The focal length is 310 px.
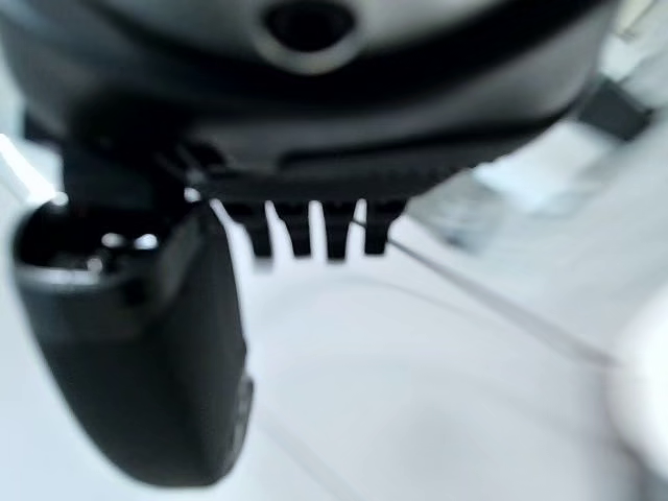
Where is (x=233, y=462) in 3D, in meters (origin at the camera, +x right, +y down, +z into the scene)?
(-0.030, 0.061, 0.095)

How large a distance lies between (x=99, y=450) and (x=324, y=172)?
84 millimetres

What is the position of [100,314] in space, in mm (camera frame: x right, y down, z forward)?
(-41, 9, 55)

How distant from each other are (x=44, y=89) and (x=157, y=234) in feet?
0.088

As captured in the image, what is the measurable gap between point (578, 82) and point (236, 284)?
87 millimetres

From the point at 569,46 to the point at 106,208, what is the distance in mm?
81

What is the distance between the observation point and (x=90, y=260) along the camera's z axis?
0.056m

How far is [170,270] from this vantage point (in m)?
0.062

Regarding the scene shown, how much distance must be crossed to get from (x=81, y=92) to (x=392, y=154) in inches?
2.04

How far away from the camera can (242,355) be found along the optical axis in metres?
0.091

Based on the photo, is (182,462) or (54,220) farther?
(182,462)

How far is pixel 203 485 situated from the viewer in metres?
0.088

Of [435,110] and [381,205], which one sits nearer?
[435,110]

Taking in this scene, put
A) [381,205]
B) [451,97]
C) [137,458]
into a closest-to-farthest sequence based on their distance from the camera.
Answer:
[451,97]
[137,458]
[381,205]

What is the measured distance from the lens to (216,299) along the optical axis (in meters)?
0.077

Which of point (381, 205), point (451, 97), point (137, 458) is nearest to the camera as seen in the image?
point (451, 97)

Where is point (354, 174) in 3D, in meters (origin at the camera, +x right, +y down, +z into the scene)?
(0.004, -0.018, 0.067)

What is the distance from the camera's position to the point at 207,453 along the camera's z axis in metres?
0.081

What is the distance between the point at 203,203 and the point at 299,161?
2.6cm

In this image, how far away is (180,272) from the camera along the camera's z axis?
6.4cm

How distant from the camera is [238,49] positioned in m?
0.044

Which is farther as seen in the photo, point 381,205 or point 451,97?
point 381,205

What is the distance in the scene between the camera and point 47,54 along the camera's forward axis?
0.044 meters
